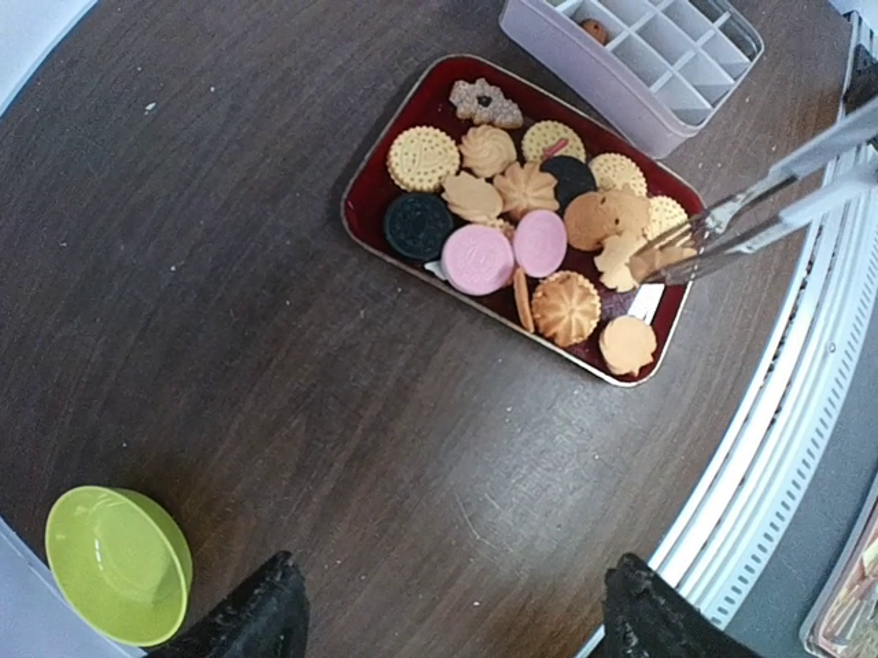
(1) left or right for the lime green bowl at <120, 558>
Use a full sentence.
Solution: To bring the tool in line with the lime green bowl at <120, 558>, nudge it left.
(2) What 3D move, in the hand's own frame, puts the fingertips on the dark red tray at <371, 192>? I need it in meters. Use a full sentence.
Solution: Move the gripper 0.057 m left, 0.058 m up and 0.242 m forward.
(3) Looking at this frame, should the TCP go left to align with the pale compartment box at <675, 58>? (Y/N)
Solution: N
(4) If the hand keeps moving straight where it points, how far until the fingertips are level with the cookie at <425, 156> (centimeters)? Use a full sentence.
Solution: Only counting the approach direction, the cookie at <425, 156> is forward of the fingertip plane by 25.1 cm.
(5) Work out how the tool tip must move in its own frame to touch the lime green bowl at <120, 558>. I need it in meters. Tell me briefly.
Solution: You'd move 0.240 m left, 0.156 m down and 0.096 m forward.
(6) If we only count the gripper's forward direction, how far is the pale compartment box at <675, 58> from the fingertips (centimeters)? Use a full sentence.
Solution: Only counting the approach direction, the pale compartment box at <675, 58> is forward of the fingertip plane by 30.3 cm.
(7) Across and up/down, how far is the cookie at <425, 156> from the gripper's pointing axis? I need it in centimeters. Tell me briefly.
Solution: It's 2.1 cm left and 8.0 cm up.
